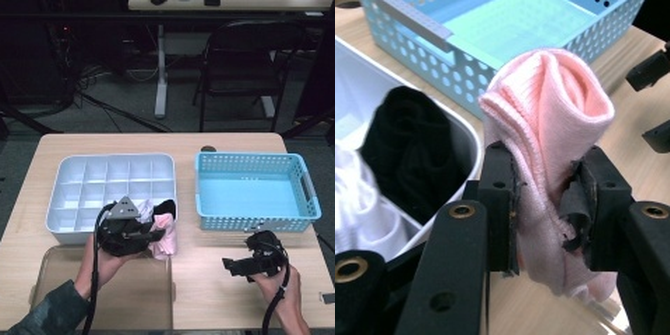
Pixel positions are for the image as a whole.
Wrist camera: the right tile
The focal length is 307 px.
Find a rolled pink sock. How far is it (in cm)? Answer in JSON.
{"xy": [553, 124], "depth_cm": 8.9}
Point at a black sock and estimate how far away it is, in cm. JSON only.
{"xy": [407, 145], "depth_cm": 18.2}
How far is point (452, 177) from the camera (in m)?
0.183
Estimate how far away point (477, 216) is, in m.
0.067
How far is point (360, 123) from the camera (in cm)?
26.6
